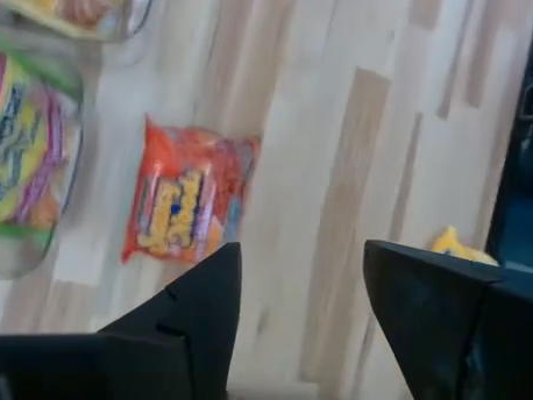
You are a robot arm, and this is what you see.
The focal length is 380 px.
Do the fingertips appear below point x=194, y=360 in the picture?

No.

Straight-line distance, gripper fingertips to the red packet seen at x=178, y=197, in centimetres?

I estimate 26.8 cm.

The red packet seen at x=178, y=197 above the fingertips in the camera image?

Yes.

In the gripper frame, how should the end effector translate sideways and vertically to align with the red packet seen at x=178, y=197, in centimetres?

You'd move 9.6 cm to the left and 7.0 cm down.

